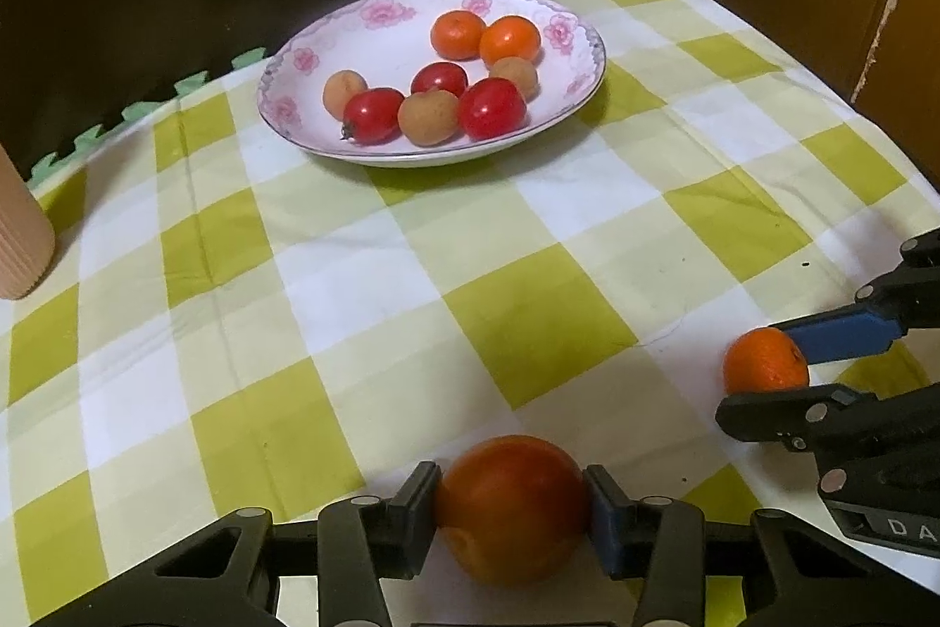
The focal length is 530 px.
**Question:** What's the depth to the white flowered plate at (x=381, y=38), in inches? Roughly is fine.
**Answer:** It's 11 inches away.

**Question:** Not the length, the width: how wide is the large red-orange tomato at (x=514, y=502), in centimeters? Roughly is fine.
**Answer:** Something like 4 centimeters.

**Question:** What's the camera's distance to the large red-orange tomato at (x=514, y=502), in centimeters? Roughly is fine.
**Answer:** Estimated at 12 centimeters.

